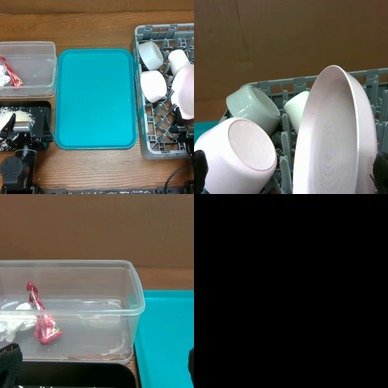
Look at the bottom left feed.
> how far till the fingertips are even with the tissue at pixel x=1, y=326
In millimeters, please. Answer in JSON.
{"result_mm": 158}
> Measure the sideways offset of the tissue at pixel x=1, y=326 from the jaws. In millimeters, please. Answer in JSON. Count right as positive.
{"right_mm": -170}
